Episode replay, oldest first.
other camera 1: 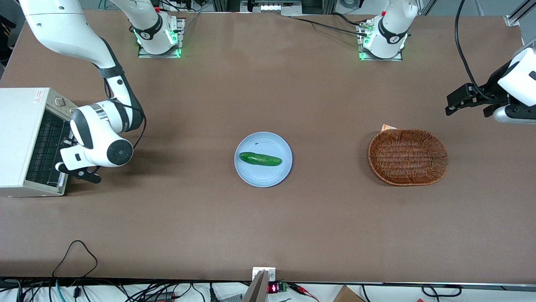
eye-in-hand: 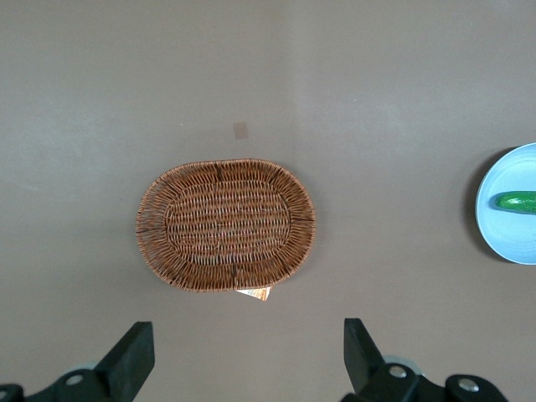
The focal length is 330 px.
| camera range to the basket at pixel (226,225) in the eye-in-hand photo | 57 centimetres |
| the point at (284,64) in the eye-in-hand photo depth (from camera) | 55 centimetres |
